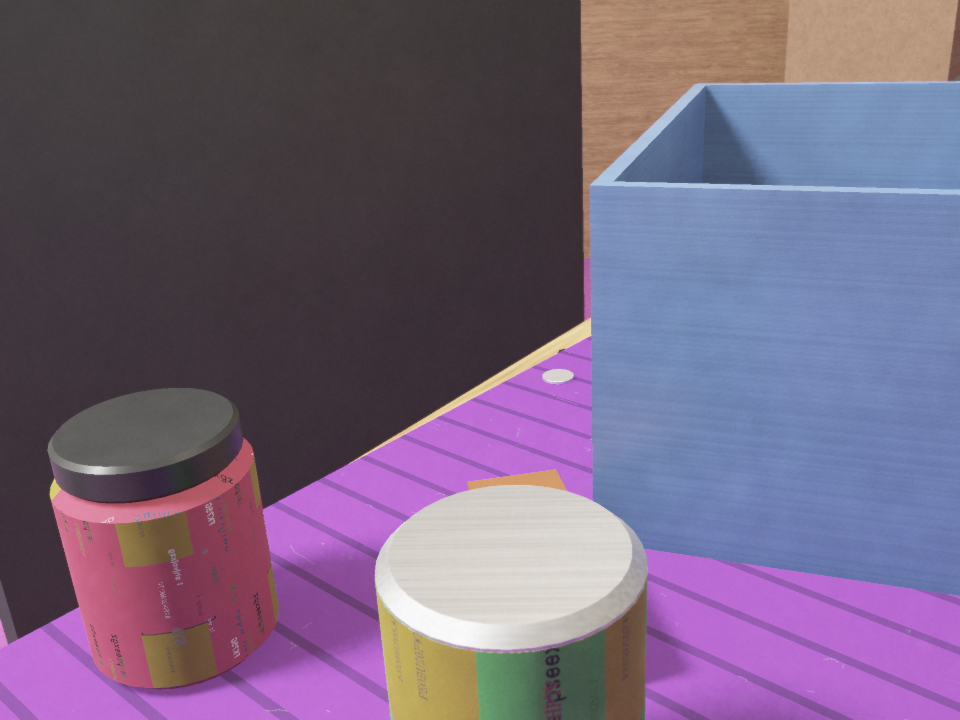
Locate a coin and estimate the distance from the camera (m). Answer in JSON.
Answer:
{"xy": [558, 376], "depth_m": 0.628}

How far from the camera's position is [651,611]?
1.330 feet

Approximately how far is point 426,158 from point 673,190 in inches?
22.91

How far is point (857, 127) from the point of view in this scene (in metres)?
0.617

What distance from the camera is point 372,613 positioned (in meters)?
0.414

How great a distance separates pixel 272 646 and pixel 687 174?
371 millimetres

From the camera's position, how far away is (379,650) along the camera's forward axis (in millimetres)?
392

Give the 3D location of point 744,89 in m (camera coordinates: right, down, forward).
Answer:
(0.173, -0.177, 0.631)

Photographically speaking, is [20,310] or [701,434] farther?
[20,310]

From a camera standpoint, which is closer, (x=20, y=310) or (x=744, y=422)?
(x=744, y=422)

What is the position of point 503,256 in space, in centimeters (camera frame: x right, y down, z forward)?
(2.6, -11.5, 106.9)

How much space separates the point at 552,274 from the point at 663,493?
74.5 centimetres

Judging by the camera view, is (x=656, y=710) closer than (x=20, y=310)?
Yes

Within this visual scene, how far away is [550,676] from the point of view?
0.766 feet

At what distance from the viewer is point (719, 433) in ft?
1.353

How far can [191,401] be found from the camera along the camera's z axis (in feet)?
1.263

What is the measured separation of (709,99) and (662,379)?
302mm

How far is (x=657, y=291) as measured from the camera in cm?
39.7
